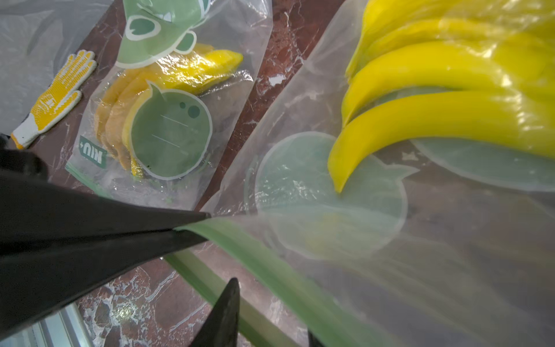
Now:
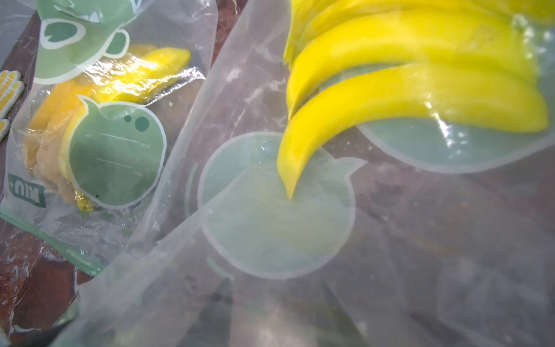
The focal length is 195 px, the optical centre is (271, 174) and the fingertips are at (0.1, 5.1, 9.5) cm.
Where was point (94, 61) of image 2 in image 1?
[165, 54]
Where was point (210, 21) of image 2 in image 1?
[265, 31]
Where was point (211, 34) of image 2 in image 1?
[263, 42]
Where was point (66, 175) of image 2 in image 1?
[126, 145]
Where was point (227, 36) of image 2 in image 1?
[276, 46]
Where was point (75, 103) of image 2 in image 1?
[142, 86]
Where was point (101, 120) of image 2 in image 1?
[162, 103]
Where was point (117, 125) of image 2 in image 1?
[173, 109]
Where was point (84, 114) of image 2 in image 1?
[149, 96]
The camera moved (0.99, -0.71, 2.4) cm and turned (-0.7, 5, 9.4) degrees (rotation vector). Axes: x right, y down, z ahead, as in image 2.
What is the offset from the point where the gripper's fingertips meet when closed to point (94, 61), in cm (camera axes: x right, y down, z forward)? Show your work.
In image 1: (165, 54)
Lens distortion: small, but non-square pixels can throw off triangulation
Estimated depth ≈ 18.9 cm
Right of the camera ≈ -17.1 cm
Down from the camera ≈ -10.3 cm
From the fingertips = (right, down, depth) - fingertips = (-17.1, -10.3, 18.9) - (0.1, 5.1, 9.5) = (-17.2, -15.4, 9.4) cm
Would the fingertips close on that exact spot? no
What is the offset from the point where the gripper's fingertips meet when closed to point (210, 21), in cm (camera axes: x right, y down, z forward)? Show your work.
In image 1: (265, 31)
Lens distortion: small, but non-square pixels can throw off triangulation
Estimated depth ≈ 20.0 cm
Right of the camera ≈ -6.2 cm
Down from the camera ≈ -14.7 cm
From the fingertips = (right, down, depth) - fingertips = (-6.2, -14.7, 20.0) - (0.1, 5.1, 9.5) = (-6.3, -19.8, 10.5) cm
Would the fingertips close on that exact spot? no
